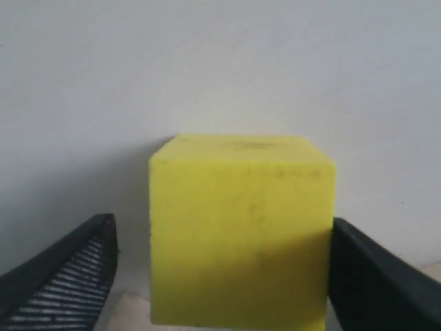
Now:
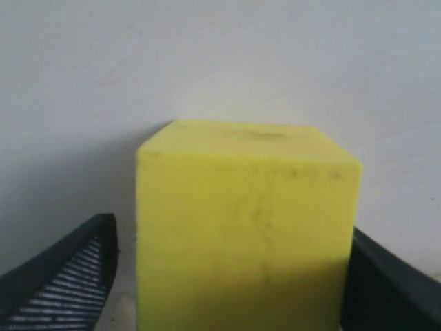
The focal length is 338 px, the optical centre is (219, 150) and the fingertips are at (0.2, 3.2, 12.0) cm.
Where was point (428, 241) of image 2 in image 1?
[403, 239]
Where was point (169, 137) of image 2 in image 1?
[172, 147]
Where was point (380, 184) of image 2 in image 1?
[357, 188]
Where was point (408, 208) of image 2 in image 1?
[382, 210]
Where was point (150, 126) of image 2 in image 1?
[153, 140]
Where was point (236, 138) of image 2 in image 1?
[233, 147]
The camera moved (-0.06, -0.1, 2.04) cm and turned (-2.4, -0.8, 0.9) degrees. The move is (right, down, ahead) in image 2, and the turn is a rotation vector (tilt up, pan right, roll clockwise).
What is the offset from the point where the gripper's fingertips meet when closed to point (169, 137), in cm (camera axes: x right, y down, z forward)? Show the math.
In image 1: (172, 147)
Lens distortion: small
With the camera's turn undone = (172, 147) rotated by (2.4, 0.8, -0.9) degrees = (177, 134)
Shift in x = 177 − 169 = 8 px, too small to triangulate
Depth by eye ≈ 10.2 cm
Right of the camera = (x − centre x) × depth / focal length = (169 − 219) × 10.2 / 338 = -1.5 cm
Down from the camera = (y − centre y) × depth / focal length = (137 − 150) × 10.2 / 338 = -0.4 cm
From the fingertips = (right, down, depth) − fingertips = (-1.5, -0.4, 10.2) − (0.2, 3.2, 12.0) = (-1.7, -3.6, -1.8) cm
If I closed now, would that point be between the fingertips? no
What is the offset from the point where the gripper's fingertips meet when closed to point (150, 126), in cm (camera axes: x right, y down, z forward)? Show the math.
In image 1: (153, 140)
Lens distortion: small
With the camera's turn undone = (153, 140) rotated by (2.4, 0.8, -0.9) degrees = (157, 127)
Shift in x = 157 − 150 = 7 px, too small to triangulate
Depth by eye ≈ 14.5 cm
Right of the camera = (x − centre x) × depth / focal length = (150 − 219) × 14.5 / 338 = -3.0 cm
Down from the camera = (y − centre y) × depth / focal length = (126 − 150) × 14.5 / 338 = -1.0 cm
From the fingertips = (right, down, depth) − fingertips = (-3.0, -1.0, 14.5) − (0.2, 3.2, 12.0) = (-3.2, -4.2, 2.5) cm
If I closed now, would that point be between the fingertips? no
